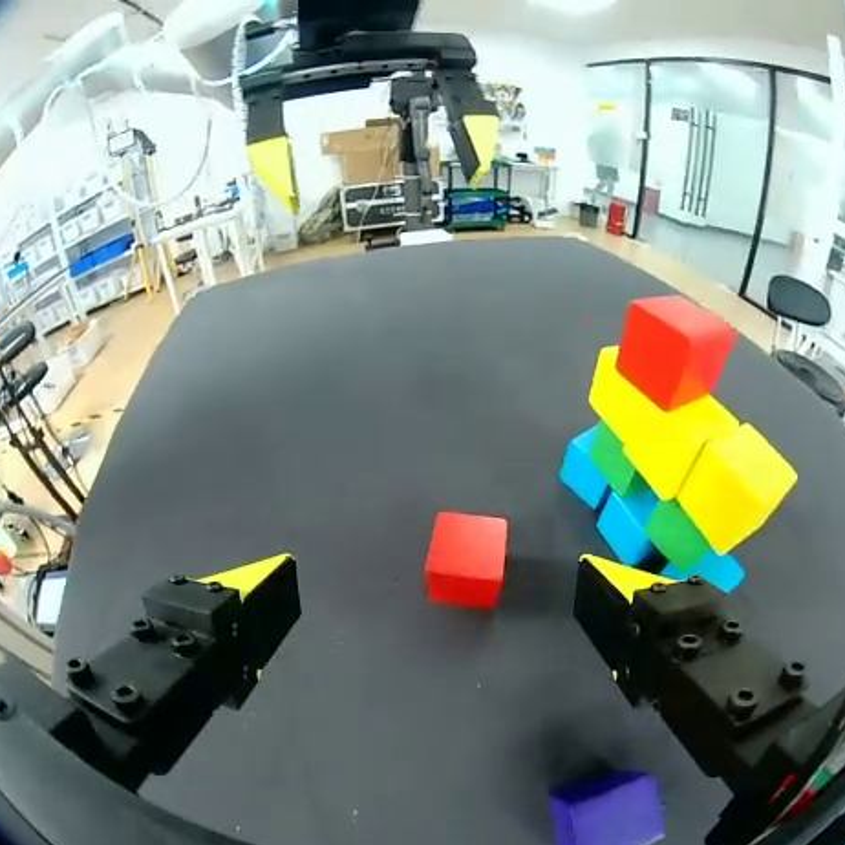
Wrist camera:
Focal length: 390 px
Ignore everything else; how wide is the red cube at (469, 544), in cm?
2.9 cm
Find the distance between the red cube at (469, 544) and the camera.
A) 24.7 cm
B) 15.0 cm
B
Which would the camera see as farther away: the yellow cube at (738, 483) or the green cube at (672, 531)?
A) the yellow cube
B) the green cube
B
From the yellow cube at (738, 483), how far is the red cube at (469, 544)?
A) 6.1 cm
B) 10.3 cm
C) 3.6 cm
B
